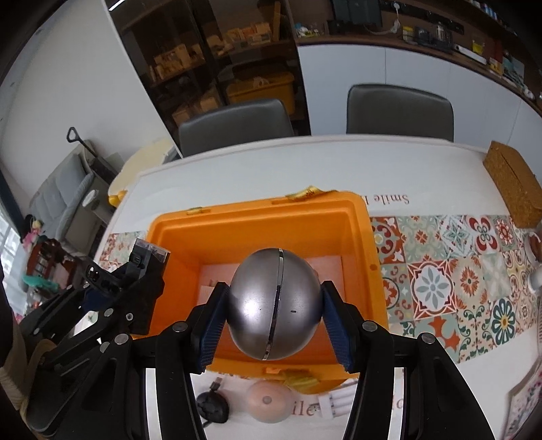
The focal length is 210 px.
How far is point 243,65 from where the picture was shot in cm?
109.1

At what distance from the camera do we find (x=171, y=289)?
0.288 m

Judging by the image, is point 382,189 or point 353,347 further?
point 382,189

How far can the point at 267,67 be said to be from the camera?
104.3cm

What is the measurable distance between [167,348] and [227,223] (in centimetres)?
21.3

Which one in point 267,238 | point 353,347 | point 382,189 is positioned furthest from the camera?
point 382,189

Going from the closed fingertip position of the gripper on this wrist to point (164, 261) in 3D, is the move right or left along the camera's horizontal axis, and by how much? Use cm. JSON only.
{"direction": "left", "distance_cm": 8.2}

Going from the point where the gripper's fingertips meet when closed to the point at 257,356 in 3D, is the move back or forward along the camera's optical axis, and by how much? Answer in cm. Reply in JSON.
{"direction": "back", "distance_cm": 2.9}

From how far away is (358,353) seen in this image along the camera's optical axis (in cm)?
6.7

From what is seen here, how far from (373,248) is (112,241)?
68.9cm

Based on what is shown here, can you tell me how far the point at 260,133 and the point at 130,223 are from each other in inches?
19.11

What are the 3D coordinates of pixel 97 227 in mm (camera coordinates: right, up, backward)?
(-1810, 59, -1574)

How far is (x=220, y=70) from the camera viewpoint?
2.882ft

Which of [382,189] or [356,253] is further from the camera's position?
[382,189]

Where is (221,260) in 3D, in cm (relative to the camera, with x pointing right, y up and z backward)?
(-9.4, -4.8, -35.8)

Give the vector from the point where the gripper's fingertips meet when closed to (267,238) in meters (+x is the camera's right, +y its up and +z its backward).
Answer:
(-0.010, 0.029, -0.161)

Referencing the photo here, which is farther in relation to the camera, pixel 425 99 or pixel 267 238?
pixel 425 99

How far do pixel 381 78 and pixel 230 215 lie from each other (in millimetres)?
970

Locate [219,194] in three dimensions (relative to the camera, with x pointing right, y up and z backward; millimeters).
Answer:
(-136, 97, -498)

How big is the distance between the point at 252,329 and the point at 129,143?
206.1 centimetres

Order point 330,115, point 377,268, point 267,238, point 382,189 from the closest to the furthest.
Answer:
1. point 377,268
2. point 267,238
3. point 382,189
4. point 330,115

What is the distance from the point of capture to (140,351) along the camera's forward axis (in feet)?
0.204

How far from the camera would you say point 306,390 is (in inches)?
5.23

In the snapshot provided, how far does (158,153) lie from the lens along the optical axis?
1.293 meters

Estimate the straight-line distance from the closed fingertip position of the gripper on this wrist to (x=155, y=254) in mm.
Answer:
89

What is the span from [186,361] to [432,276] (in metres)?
0.379

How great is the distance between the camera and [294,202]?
24.0 cm
